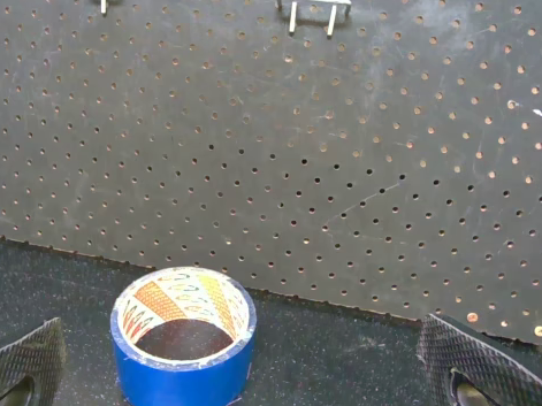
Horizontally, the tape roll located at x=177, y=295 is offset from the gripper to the left.
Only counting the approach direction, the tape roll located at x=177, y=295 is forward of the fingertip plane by 14.1cm.
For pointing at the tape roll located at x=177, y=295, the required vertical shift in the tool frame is down.
